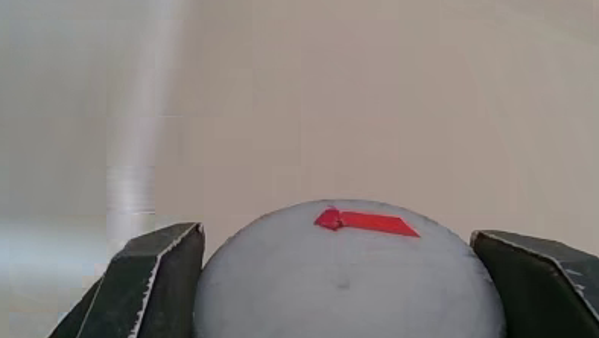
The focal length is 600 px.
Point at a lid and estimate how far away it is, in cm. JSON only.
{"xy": [347, 328], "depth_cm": 8.0}
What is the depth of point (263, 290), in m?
0.087
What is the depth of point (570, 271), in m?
0.073
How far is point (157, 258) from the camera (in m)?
0.076
